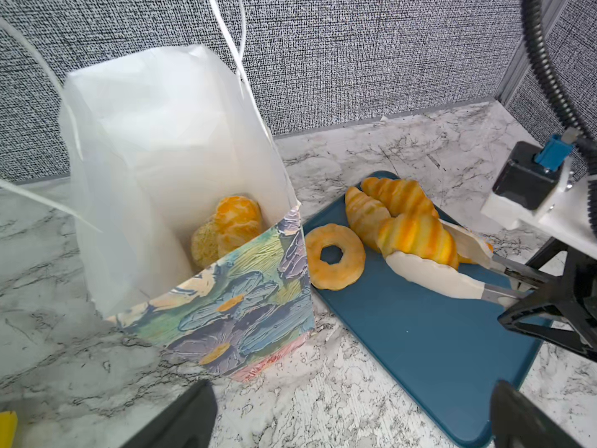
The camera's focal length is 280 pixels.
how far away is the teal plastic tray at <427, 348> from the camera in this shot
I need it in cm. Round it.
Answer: 36 centimetres.
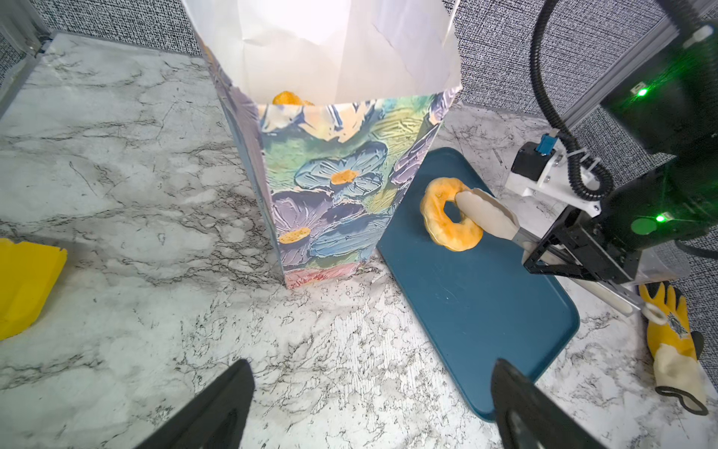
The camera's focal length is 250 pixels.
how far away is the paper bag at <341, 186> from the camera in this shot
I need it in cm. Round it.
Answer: 17 centimetres.
